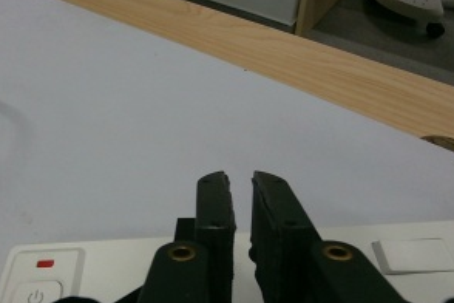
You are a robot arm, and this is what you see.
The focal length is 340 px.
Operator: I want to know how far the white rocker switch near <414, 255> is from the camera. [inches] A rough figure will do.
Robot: 5in
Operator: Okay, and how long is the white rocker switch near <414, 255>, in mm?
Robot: 29mm
